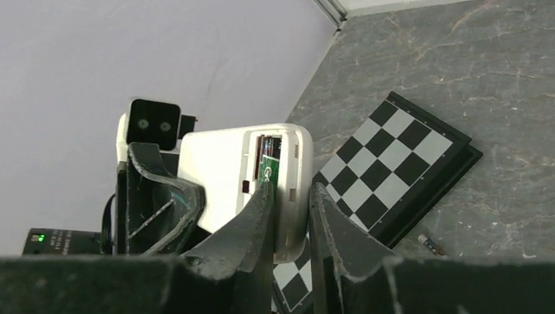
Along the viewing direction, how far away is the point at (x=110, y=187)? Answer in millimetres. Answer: ~694 millimetres
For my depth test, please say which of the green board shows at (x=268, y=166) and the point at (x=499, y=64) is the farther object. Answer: The point at (x=499, y=64)
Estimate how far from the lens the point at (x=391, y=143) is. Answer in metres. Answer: ~0.489 metres
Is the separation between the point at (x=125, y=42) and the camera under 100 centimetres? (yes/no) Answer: Yes
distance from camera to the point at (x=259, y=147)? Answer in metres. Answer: ~0.158 metres
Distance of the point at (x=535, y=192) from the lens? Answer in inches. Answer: ~14.6 inches
